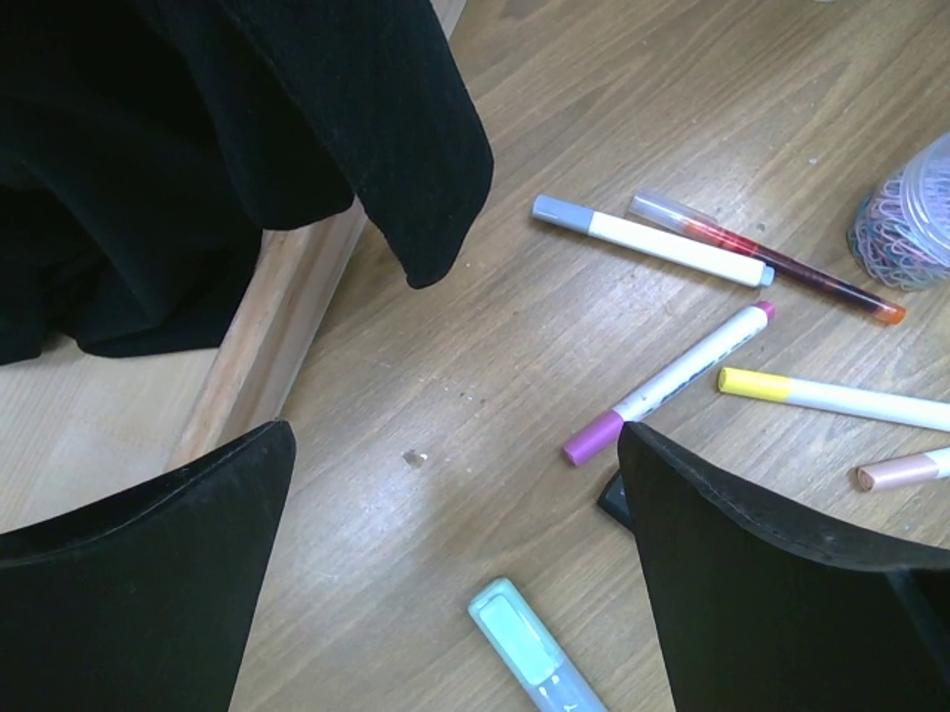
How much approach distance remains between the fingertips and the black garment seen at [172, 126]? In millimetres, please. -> 93 mm or so.
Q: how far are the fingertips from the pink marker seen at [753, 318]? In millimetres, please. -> The gap is 193 mm.
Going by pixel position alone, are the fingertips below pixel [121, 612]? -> No.
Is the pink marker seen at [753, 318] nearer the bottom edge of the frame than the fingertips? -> No.
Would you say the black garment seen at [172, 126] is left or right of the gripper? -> Looks like left.
